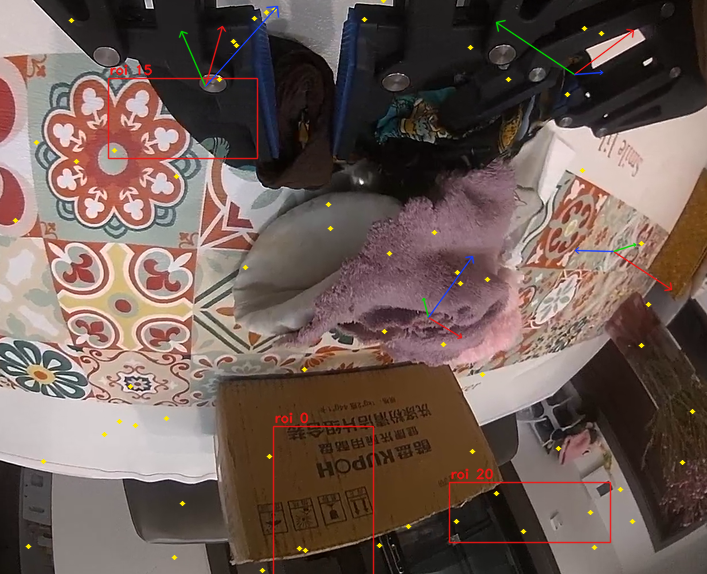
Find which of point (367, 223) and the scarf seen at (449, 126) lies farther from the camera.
Between the scarf seen at (449, 126) and point (367, 223), the one that lies farther from the camera is point (367, 223).
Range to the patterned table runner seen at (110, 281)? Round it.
In this image, the depth of the patterned table runner seen at (110, 281) is roughly 17 centimetres.
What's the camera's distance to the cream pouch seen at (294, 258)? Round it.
From the viewpoint of this photo, the cream pouch seen at (294, 258) is 17 centimetres away.
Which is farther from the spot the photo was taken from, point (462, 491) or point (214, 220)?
When point (462, 491) and point (214, 220) are compared by camera distance, the farther is point (462, 491).
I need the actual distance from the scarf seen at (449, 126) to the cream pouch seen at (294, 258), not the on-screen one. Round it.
A straight line from the scarf seen at (449, 126) to the cream pouch seen at (294, 258) would be 9 centimetres long.
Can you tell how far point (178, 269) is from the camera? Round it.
The camera depth at point (178, 269) is 18 centimetres.
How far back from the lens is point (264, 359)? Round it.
The camera is separated from point (264, 359) by 27 centimetres.
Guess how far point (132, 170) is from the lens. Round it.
The picture puts point (132, 170) at a depth of 13 centimetres.
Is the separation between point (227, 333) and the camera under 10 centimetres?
no
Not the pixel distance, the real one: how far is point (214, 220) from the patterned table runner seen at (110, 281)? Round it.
A string stretched from point (214, 220) to the patterned table runner seen at (110, 281) would measure 8 centimetres.
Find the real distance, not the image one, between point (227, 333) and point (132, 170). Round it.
A straight line from point (227, 333) to point (132, 170) would be 13 centimetres long.
